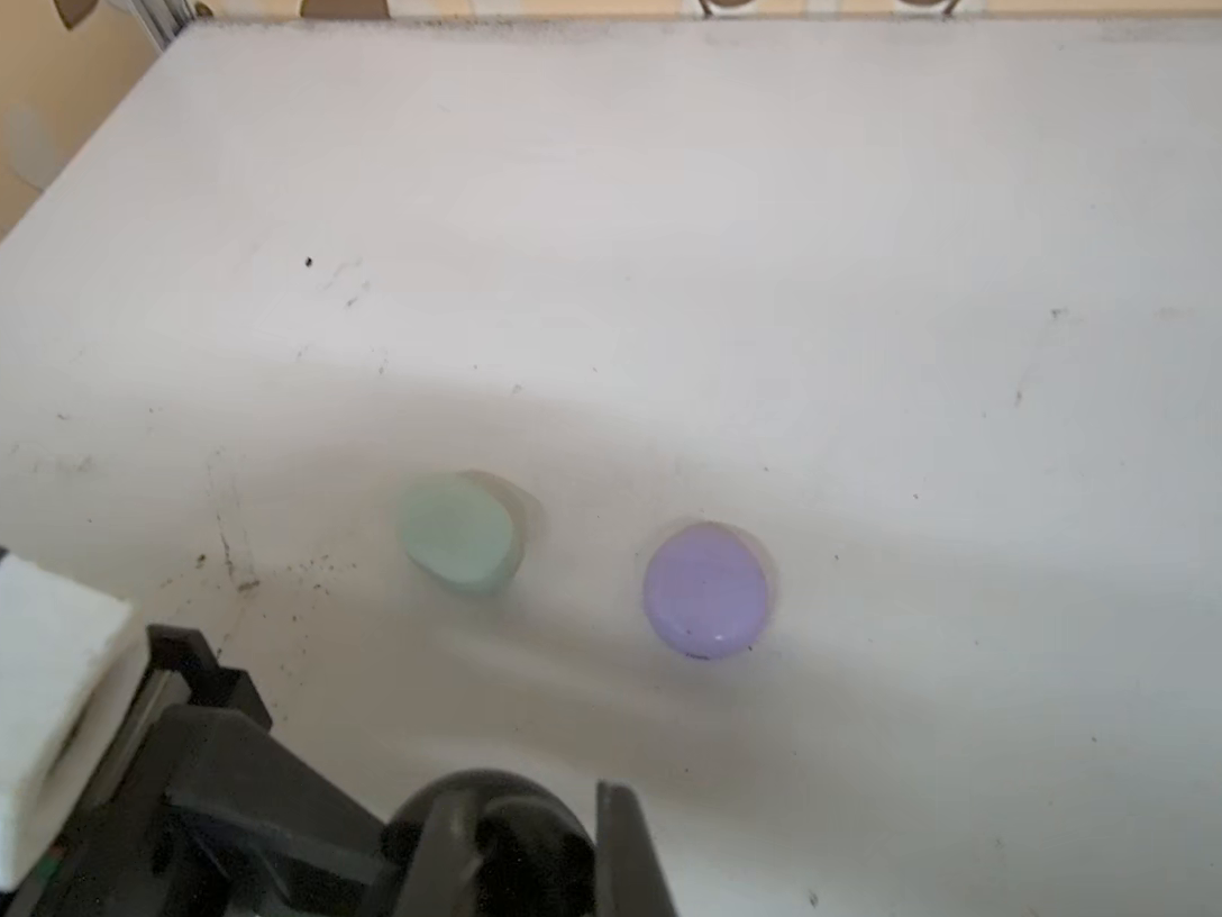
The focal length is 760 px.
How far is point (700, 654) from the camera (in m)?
0.30
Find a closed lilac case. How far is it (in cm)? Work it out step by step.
Location: (708, 588)
Endpoints: (645, 612), (766, 571)
Size in the image = √((766 − 645)² + (612 − 571)²) = 128 px
Real size ≈ 5.0 cm
Distance = focal length × real size ÷ size in the image = 760 × 5.0 ÷ 128 = 29.7 cm
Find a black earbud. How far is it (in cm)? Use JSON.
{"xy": [528, 902], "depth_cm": 8.5}
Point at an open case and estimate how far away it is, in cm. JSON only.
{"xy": [452, 823], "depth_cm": 8.4}
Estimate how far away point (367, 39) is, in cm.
62.0
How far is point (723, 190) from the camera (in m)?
0.45
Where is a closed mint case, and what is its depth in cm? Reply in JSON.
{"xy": [458, 532], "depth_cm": 33.0}
